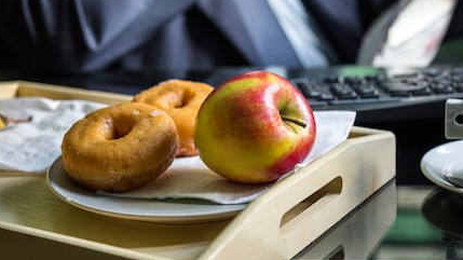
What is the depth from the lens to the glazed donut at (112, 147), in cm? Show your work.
Edges: (61, 147), (178, 147)
True size parallel to the image plane ≈ 9.4 cm
Apparent size = 178 - 61 = 117 px
Focal length ≈ 820 px
Distance from the camera = focal length × true size / apparent size = 820 × 9.4 / 117 = 65.9 cm
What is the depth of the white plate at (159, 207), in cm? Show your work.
Edges: (46, 172), (233, 217)
True size parallel to the image plane ≈ 14.6 cm
Apparent size = √((233 - 46)² + (217 - 172)²) = 192 px
Distance from the camera = focal length × true size / apparent size = 820 × 14.6 / 192 = 62.4 cm
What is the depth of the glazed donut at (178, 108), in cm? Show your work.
Edges: (132, 99), (205, 99)
True size parallel to the image plane ≈ 6.8 cm
Apparent size = 205 - 132 = 73 px
Distance from the camera = focal length × true size / apparent size = 820 × 6.8 / 73 = 76.4 cm
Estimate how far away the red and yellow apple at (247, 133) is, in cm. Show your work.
Edges: (194, 127), (316, 127)
True size parallel to the image plane ≈ 9.7 cm
Apparent size = 316 - 194 = 122 px
Distance from the camera = focal length × true size / apparent size = 820 × 9.7 / 122 = 65.2 cm
